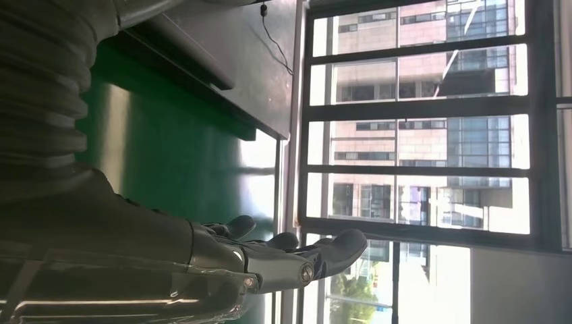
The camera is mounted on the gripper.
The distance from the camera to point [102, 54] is 35 centimetres.
